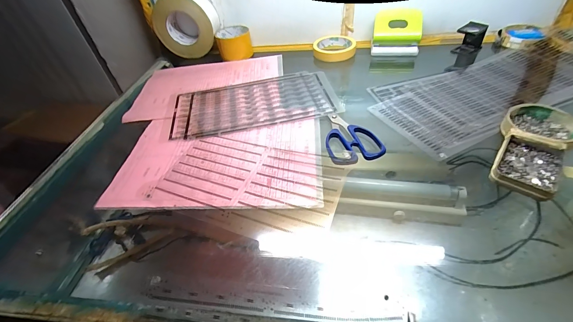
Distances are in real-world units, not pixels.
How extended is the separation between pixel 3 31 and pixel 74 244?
0.782 m

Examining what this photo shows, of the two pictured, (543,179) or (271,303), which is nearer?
(271,303)

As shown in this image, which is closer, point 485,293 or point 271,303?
point 271,303

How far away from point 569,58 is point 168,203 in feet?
2.444

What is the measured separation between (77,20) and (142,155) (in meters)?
0.628

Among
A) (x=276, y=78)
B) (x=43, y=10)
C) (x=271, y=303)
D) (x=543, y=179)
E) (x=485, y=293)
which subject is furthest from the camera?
(x=43, y=10)

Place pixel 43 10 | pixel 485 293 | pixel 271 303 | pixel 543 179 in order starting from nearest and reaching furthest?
pixel 271 303 < pixel 543 179 < pixel 485 293 < pixel 43 10

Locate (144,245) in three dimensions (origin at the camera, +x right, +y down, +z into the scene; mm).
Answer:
(-264, 158, 505)

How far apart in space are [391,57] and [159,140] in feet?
1.703

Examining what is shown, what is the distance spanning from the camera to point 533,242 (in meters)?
0.451

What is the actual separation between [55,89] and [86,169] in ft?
2.757

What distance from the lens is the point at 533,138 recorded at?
13.91 inches

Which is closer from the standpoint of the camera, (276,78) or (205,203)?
(205,203)

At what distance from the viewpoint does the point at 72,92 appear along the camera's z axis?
1.058 meters

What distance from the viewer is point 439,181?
54.8 centimetres

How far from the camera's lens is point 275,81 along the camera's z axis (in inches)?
22.16

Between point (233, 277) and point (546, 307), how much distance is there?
450 millimetres

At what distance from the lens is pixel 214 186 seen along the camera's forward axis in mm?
371

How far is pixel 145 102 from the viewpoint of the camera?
0.550 m

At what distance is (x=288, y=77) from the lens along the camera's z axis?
569 mm

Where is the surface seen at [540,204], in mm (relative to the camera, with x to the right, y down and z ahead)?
(461, 80, 491)

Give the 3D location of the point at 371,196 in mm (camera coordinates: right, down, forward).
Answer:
(158, 66, 504)

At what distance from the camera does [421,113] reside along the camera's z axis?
44.4cm
